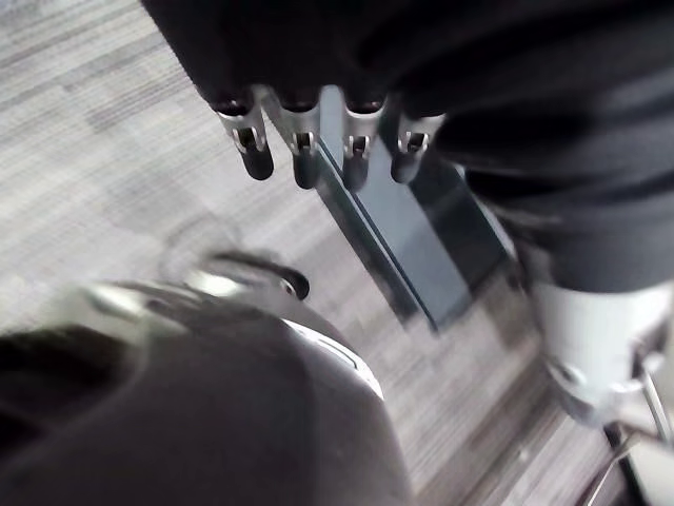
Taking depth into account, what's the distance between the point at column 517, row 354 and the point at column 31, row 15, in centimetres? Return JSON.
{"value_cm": 115.8}
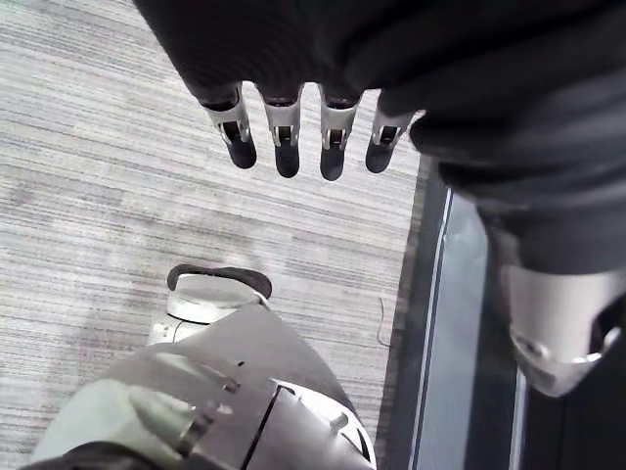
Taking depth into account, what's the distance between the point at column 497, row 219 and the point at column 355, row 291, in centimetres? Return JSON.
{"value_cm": 56.8}
